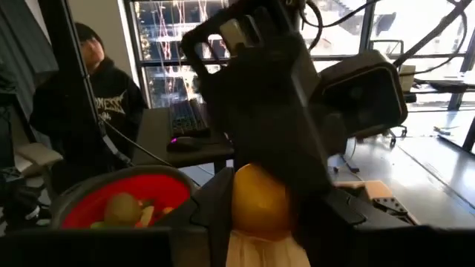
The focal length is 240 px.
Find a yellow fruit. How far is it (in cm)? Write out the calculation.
Pixel: (261, 215)
Opposite edges: (261, 167), (261, 237)
Apparent span = 237 − 167 = 70 px
Physical span ≈ 2.4 cm
Depth = focal length × physical span ÷ apparent span = 240 × 2.4 ÷ 70 = 8.2 cm
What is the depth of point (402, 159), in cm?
258.3
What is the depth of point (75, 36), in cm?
42.9
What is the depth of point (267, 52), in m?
0.117
